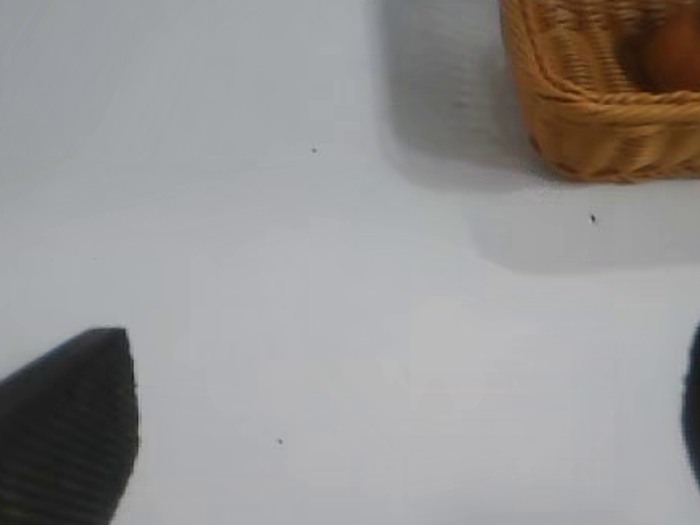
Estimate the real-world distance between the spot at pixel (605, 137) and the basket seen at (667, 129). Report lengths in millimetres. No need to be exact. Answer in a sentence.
The distance separating the spot at pixel (605, 137) and the basket seen at (667, 129) is roughly 31 mm.
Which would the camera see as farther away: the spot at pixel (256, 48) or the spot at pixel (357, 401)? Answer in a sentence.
Given the spot at pixel (256, 48) and the spot at pixel (357, 401), the farther one from the lens is the spot at pixel (256, 48).
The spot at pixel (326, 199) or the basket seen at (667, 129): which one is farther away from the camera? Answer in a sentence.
Measured from the camera, the farther of the spot at pixel (326, 199) and the basket seen at (667, 129) is the spot at pixel (326, 199).
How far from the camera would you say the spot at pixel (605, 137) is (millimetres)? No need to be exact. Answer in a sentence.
The spot at pixel (605, 137) is at a depth of 408 mm.
